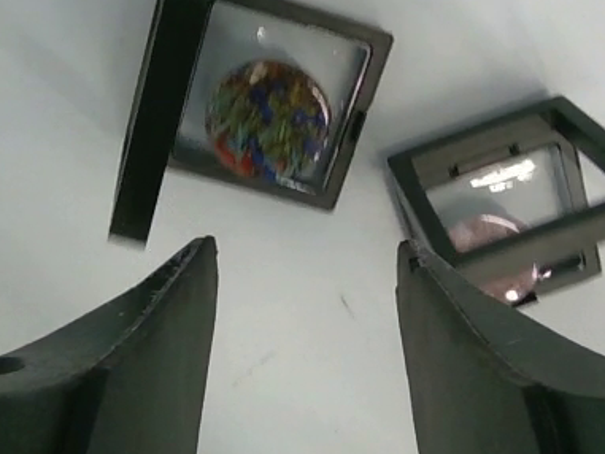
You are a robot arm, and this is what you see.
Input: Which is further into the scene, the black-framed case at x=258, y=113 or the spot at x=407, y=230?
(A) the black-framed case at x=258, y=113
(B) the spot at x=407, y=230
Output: B
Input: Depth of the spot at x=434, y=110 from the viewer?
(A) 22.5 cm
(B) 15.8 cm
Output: A
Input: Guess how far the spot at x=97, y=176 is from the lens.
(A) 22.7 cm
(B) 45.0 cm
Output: A
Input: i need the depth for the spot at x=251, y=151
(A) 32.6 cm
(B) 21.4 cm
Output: B
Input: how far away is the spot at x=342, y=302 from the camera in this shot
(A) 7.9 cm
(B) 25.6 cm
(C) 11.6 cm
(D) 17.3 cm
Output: B
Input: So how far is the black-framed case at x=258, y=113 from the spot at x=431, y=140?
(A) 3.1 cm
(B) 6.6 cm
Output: B
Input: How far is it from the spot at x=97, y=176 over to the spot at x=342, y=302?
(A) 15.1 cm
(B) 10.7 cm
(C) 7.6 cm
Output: B
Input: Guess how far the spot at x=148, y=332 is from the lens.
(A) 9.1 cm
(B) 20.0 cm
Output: A
